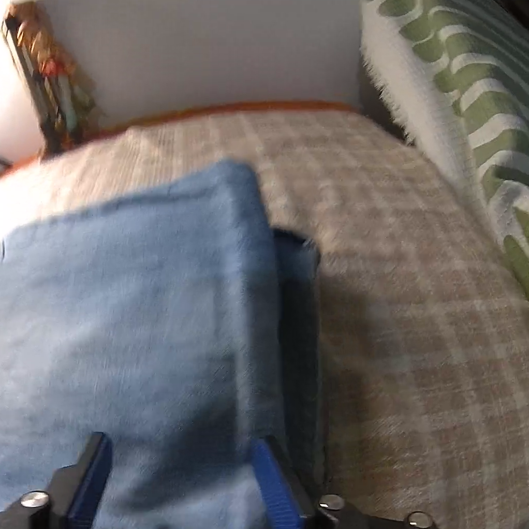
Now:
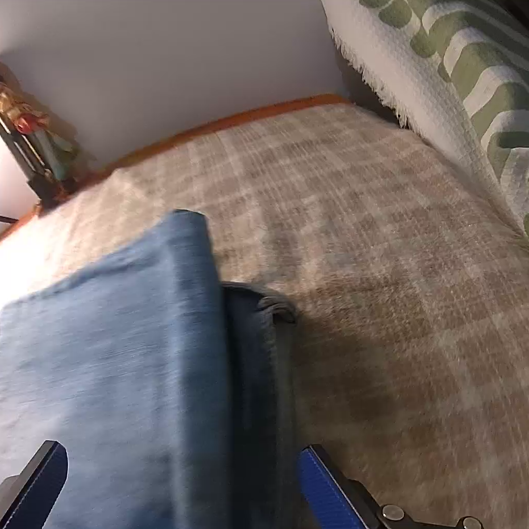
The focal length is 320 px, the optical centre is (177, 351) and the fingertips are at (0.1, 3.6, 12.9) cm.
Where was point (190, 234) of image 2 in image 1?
[247, 177]
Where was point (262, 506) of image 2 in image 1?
[301, 416]
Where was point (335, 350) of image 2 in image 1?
[350, 300]
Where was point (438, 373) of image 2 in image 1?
[432, 332]
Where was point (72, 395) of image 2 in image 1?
[105, 307]
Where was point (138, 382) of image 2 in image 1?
[190, 294]
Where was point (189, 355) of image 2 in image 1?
[251, 271]
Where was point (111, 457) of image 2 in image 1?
[158, 360]
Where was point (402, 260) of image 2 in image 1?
[404, 244]
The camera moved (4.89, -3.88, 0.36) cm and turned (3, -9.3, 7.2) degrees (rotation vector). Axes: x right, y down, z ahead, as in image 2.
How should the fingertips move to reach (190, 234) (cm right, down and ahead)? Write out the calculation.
Same point in image 1: (247, 177)
Lens distortion: large, but it has little effect on this depth
Without the rotation = (247, 177) rotated by (-3, 9.3, -7.2) degrees = (279, 180)
Shift in x = 279 − 190 = 89 px
Pixels from centre = 279 − 177 = 102 px
Depth = (focal length × move right − pixels from centre × move ahead) / shift = (320 × 4.89 − 102 × 0.36) / 89 = (1564.8 − 36.72) / 89 = 1528.08 / 89 = 17.2 cm
Right of the camera ≈ 0.7 cm
Down from the camera ≈ -6.6 cm
Offset = (right, down, depth) − fingertips = (0.7, -6.6, 17.2) − (0.1, 3.6, 12.9) = (0.6, -10.2, 4.3) cm
Between the fingers? no
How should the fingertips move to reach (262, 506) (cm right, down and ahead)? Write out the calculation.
Same point in image 1: (301, 416)
Lens distortion: large, but it has little effect on this depth
Without the rotation = (301, 416) rotated by (-3, 9.3, -7.2) degrees = (376, 419)
Shift in x = 376 − 262 = 114 px
Pixels from centre = 376 − 177 = 199 px
Depth = (focal length × move right − pixels from centre × move ahead) / shift = (320 × 4.89 − 199 × 0.36) / 114 = (1564.8 − 71.64) / 114 = 1493.16 / 114 = 13.1 cm
Right of the camera ≈ 3.9 cm
Down from the camera ≈ 7.1 cm
Offset = (right, down, depth) − fingertips = (3.9, 7.1, 13.1) − (0.1, 3.6, 12.9) = (3.8, 3.5, 0.2) cm
Between the fingers? no
